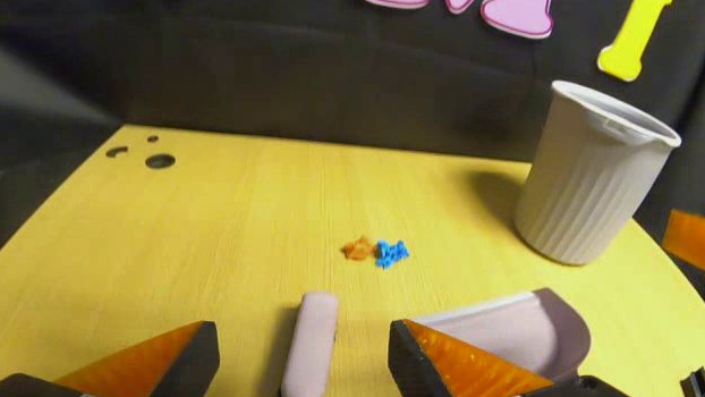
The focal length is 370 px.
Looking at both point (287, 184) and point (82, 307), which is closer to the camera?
point (82, 307)

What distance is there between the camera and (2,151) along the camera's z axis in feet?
1.381

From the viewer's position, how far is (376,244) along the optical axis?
1.538ft

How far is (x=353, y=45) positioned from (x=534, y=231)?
434 mm

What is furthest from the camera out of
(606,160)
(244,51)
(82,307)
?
(244,51)

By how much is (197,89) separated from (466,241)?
20.29 inches

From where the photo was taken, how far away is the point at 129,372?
9.2cm

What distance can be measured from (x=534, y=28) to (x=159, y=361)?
0.690 metres

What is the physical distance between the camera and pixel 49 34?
15.55 inches

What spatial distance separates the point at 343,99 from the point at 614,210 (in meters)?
0.482

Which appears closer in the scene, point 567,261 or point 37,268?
point 37,268

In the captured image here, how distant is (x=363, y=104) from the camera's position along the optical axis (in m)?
0.613

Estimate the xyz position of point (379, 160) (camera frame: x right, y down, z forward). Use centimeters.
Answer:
(5.1, -8.0, 68.0)

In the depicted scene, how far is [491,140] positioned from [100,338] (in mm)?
737

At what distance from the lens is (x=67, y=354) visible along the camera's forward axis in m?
0.233

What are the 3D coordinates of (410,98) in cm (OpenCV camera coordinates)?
(10.6, -19.7, 61.1)

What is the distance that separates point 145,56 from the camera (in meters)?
0.484

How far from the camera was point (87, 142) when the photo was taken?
56.4 centimetres

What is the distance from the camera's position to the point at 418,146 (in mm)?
706

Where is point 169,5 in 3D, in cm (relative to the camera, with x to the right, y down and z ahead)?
(-27.3, -33.2, 42.6)

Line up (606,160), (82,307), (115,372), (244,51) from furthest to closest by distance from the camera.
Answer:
(244,51), (606,160), (82,307), (115,372)

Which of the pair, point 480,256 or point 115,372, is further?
point 480,256

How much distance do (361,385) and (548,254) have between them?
1.189ft
